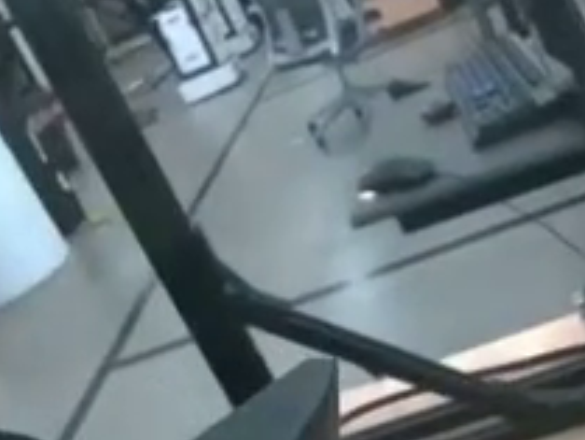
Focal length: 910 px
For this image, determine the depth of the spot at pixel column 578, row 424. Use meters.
0.777
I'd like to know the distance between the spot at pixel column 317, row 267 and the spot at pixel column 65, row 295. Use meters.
1.550
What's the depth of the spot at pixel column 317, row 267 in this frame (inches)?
141.9
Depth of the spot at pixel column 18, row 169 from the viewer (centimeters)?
472.2
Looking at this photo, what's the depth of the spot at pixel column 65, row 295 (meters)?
4.578
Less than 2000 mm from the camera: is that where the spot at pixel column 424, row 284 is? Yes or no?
No.
